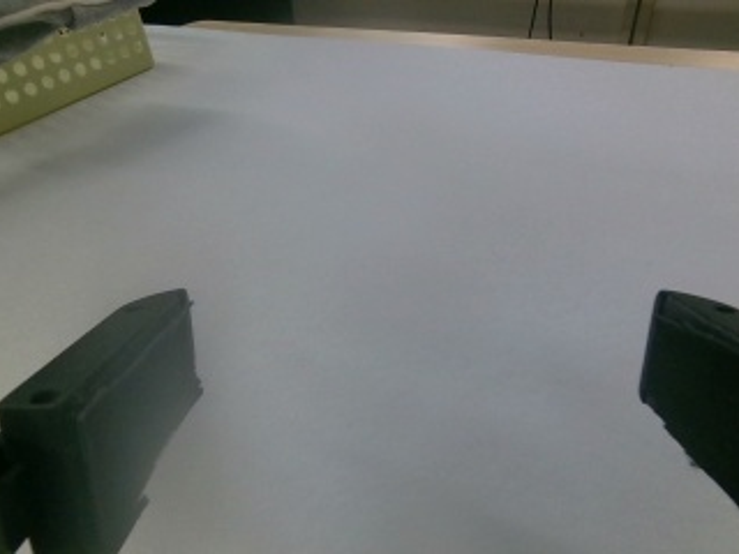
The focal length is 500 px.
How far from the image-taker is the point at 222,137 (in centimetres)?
33.4

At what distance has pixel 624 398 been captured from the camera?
157 millimetres

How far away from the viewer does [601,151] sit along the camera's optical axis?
0.884 feet

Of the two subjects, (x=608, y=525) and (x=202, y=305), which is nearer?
(x=608, y=525)

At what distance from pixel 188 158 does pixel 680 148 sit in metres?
0.284

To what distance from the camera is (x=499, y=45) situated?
0.465 meters

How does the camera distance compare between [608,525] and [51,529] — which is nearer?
[51,529]

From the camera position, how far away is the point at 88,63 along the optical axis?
0.420 metres

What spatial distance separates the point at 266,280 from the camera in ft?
0.716

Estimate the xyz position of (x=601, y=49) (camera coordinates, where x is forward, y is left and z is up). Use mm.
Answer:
(436, -203, 199)

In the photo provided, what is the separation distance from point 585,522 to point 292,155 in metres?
0.243

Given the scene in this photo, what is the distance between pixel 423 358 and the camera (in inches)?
6.99

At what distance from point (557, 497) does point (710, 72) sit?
327 millimetres

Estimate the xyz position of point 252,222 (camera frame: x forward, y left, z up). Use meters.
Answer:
(0.253, 0.059, 0.027)

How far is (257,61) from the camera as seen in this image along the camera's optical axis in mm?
446

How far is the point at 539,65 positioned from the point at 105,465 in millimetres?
387

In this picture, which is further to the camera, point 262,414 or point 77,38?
point 77,38

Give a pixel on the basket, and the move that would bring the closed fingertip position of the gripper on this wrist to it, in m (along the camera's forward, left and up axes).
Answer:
(10, 88), offset (0.263, 0.279, 0.148)
